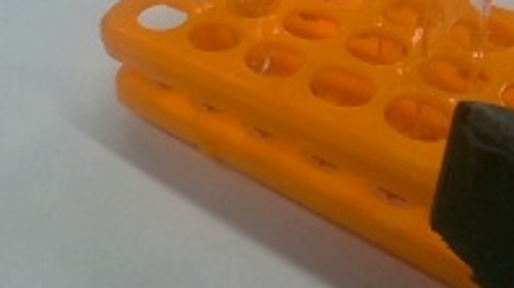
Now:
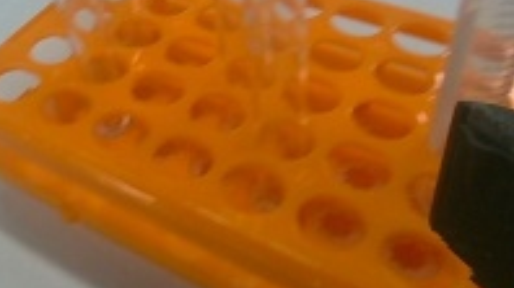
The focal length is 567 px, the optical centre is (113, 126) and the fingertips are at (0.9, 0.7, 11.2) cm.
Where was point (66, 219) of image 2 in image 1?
[203, 153]
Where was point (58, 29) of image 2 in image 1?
out of view
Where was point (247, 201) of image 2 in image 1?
[409, 134]
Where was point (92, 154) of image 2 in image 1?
[241, 83]
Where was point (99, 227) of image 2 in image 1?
[239, 161]
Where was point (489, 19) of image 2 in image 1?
out of view
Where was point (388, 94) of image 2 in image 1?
out of view
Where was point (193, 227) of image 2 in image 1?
[345, 160]
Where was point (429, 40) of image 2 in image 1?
out of view
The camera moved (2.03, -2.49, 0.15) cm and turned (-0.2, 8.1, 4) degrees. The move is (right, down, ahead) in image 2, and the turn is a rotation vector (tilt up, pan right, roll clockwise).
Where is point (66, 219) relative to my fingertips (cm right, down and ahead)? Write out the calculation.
Match in image 1: (203, 153)
Lens distortion: small
With the camera's turn undone = (203, 153) rotated by (0.2, -8.1, -4) degrees = (124, 147)
Parallax in y = 147 − 219 = -72 px
Pixels from centre = 147 − 126 = 21 px
Depth = (focal length × move down − pixels from centre × move ahead) ÷ parallax = (567 × (-2.49) − 21 × 0.15) ÷ (-72) = (-1411.83 − 3.15) ÷ (-72) = -1414.98 ÷ (-72) = 19.7 cm
Right of the camera = (x − centre x) × depth ÷ focal length = (66 − 113) × 19.7 ÷ 567 = -1.6 cm
Down from the camera = (y − centre y) × depth ÷ focal length = (219 − 126) × 19.7 ÷ 567 = 3.2 cm
Offset = (right, down, depth) − fingertips = (-1.6, 3.2, 19.7) − (0.9, 0.7, 11.2) = (-2.5, 2.5, 8.5) cm
Between the fingers? no
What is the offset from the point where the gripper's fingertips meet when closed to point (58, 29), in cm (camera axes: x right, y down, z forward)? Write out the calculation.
Match in image 1: out of view, so can't triangulate
Estimated depth ≈ 21.9 cm
Right of the camera = (x − centre x) × depth ÷ focal length = (58 − 113) × 21.9 ÷ 567 = -2.1 cm
Down from the camera = (y − centre y) × depth ÷ focal length = (29 − 126) × 21.9 ÷ 567 = -3.7 cm
Offset = (right, down, depth) − fingertips = (-2.1, -3.7, 21.9) − (0.9, 0.7, 11.2) = (-3.0, -4.4, 10.7) cm
Between the fingers? no
